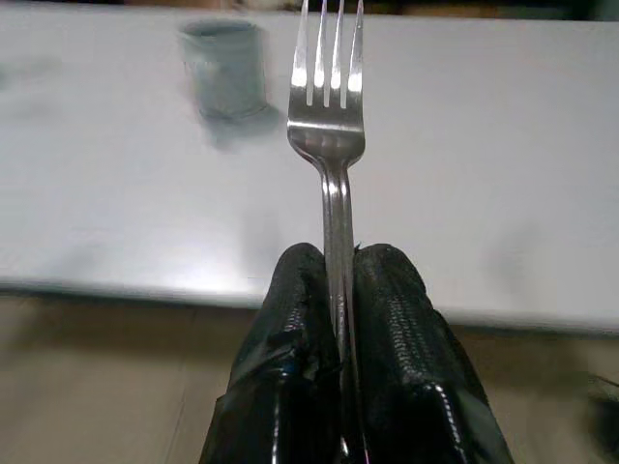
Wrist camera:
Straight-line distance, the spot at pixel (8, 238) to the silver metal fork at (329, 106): 24 centimeters.
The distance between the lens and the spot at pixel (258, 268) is 23 centimeters.
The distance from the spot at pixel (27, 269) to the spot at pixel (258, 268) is 14 centimeters.
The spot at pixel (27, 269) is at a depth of 23 centimeters.
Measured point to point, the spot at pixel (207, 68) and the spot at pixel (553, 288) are 32 centimeters apart.
